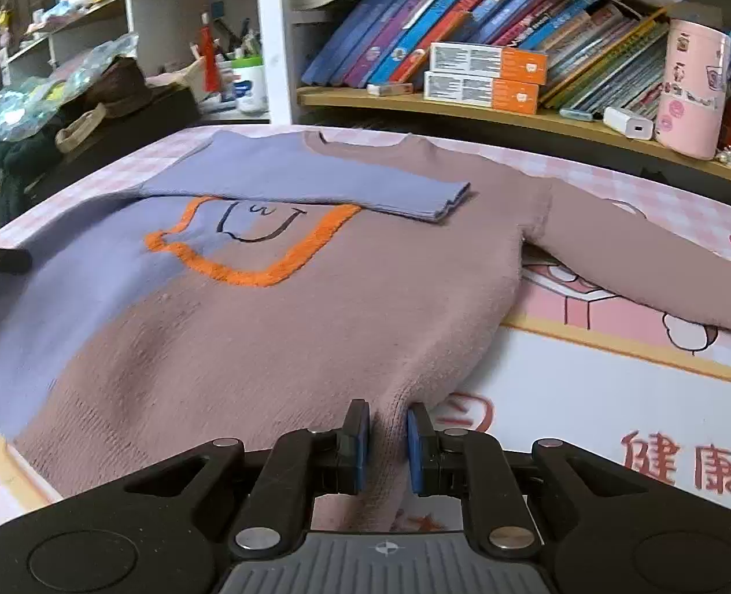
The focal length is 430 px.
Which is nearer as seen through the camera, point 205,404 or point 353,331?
point 205,404

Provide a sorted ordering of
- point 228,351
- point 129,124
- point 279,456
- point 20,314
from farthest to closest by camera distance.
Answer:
1. point 129,124
2. point 20,314
3. point 228,351
4. point 279,456

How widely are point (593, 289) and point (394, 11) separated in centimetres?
49.3

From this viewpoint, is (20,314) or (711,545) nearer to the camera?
(711,545)

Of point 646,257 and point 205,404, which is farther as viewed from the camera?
point 646,257

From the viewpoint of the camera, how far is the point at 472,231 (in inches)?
10.77

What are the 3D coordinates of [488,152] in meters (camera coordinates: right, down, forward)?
(0.137, -0.162, 0.453)

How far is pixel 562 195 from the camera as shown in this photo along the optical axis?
12.16 inches

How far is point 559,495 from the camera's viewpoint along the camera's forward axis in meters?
0.065

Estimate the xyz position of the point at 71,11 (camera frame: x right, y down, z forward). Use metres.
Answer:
(-0.715, -0.690, 0.683)

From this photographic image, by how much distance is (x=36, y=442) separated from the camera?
0.139 m

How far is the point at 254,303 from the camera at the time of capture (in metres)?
0.211

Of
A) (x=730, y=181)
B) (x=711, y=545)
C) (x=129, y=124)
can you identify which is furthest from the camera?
(x=129, y=124)

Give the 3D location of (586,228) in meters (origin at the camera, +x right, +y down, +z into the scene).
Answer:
(0.154, -0.049, 0.273)

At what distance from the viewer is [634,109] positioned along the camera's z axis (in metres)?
0.440

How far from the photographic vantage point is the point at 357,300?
0.208m

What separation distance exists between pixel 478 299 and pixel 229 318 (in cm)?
12.2

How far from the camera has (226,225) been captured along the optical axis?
1.003ft

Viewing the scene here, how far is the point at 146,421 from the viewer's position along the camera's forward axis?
152mm

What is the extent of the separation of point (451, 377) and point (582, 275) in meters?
0.134

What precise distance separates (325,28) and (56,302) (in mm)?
584

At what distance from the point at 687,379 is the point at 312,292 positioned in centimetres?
20.2

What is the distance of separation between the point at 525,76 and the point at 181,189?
40.4 cm
